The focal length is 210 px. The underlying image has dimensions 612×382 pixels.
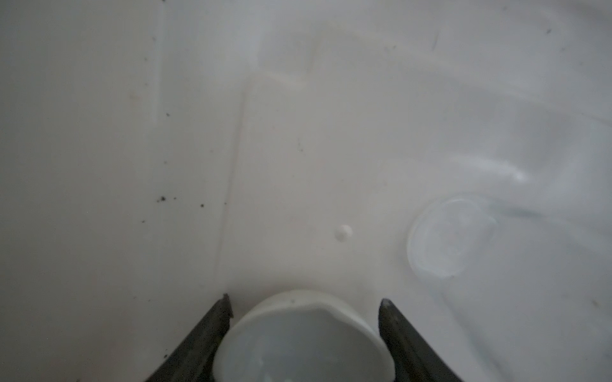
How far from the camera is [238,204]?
8.7 centimetres

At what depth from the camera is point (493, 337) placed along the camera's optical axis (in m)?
0.110

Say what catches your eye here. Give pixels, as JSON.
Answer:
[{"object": "small white round dish", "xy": [298, 337]}]

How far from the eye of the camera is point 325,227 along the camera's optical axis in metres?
0.091

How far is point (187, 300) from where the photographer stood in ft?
0.331

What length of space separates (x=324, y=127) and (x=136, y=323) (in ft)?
0.410

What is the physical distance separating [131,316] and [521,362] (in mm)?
204

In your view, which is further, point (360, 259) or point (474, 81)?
point (360, 259)

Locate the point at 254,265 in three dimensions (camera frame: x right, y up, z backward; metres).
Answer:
(-0.023, -0.032, -0.096)

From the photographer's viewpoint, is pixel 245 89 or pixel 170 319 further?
pixel 170 319

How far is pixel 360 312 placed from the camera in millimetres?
105

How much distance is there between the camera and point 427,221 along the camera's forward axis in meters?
0.090

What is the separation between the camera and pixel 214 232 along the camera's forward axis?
0.091m

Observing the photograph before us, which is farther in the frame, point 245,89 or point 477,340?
point 477,340

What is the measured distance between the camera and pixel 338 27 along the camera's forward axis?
0.230 ft

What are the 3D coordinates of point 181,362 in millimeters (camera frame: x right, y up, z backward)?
(-36, -47, -62)

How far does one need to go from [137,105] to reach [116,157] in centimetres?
2.1

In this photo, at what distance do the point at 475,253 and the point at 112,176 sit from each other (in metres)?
0.155
